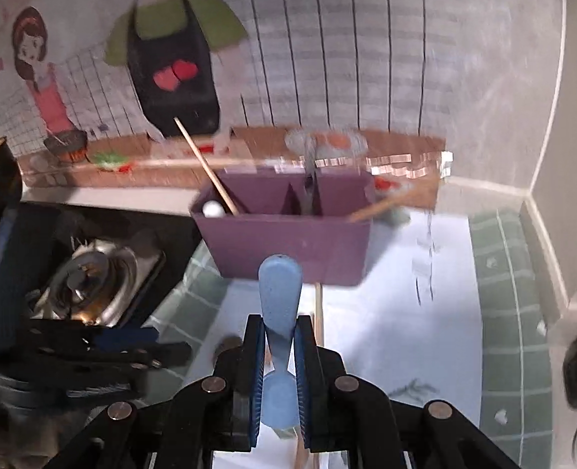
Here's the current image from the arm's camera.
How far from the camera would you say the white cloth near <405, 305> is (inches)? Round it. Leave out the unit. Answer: 13
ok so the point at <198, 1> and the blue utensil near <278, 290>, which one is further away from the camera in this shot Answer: point at <198, 1>
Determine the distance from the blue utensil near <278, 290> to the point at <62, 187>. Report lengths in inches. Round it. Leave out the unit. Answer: 34
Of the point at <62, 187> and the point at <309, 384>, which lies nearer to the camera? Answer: point at <309, 384>
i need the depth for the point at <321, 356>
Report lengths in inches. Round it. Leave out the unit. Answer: 4
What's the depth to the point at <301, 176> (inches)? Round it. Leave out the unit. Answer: 14
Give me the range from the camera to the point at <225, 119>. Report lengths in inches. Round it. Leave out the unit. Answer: 17
